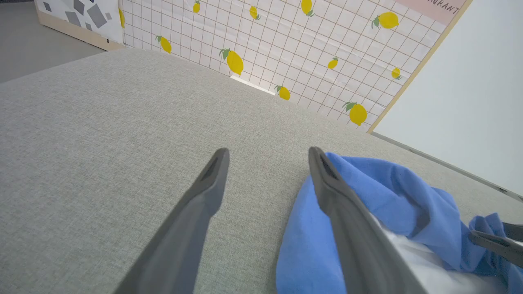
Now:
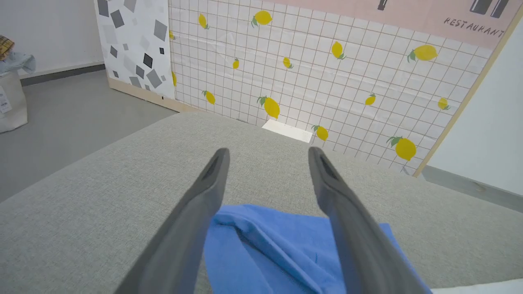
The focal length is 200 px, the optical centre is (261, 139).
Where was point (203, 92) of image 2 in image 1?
[157, 38]
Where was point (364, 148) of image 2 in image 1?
[322, 111]
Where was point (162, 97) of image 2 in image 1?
[107, 40]
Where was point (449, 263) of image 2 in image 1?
hidden
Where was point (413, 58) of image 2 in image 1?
[377, 24]
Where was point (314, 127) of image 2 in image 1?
[277, 87]
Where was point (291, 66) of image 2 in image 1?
[258, 17]
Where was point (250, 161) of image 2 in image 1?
[205, 100]
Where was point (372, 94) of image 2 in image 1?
[335, 58]
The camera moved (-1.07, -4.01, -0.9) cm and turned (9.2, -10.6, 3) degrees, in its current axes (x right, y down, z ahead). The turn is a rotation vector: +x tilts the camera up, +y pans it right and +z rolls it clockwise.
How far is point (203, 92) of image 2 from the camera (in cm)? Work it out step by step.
Same point in image 1: (157, 38)
Lens distortion: small
Corrected for the turn = (157, 38) rotated by (-9.2, 10.6, -3) degrees = (201, 85)
Shift in y = 85 - 92 = -7 px, too small to triangulate
Estimated depth: about 102.5 cm
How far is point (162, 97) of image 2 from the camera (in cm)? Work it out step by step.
Same point in image 1: (107, 40)
Lens distortion: small
Corrected for the turn = (107, 40) rotated by (-9.2, 10.6, -3) degrees = (162, 91)
Shift in y = 91 - 97 = -6 px, too small to triangulate
Estimated depth: about 114.9 cm
